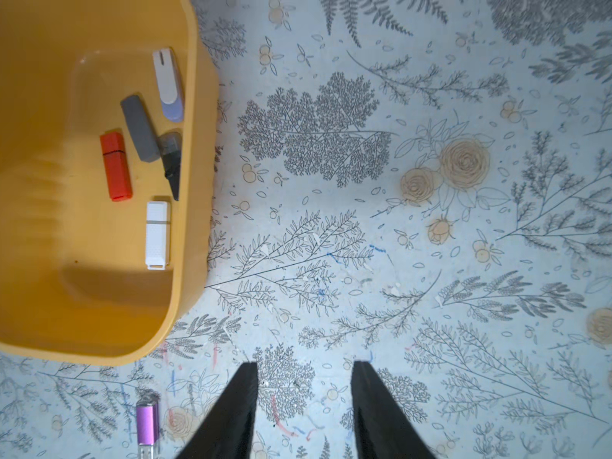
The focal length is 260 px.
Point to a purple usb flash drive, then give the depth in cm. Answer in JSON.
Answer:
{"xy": [147, 423], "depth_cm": 22.4}

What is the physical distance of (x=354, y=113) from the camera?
8.58 inches

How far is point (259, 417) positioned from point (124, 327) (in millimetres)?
131

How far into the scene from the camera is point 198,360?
0.747 feet

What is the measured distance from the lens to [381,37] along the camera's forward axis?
21.6cm

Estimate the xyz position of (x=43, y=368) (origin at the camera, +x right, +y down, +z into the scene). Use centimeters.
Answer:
(-24.7, 12.2, 24.0)

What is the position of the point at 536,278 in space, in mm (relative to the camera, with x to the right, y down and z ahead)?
(183, 36, 206)

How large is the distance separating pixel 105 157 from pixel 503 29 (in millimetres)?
350

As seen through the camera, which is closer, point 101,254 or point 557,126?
point 557,126

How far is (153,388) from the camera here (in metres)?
0.23

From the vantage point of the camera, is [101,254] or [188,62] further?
[101,254]

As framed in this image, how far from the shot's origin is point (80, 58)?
9.08 inches

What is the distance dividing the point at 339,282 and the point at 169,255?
15.2 centimetres

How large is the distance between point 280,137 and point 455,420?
0.862 feet

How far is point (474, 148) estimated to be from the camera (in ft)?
0.69

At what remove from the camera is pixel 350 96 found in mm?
218

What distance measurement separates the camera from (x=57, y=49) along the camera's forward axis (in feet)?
0.71
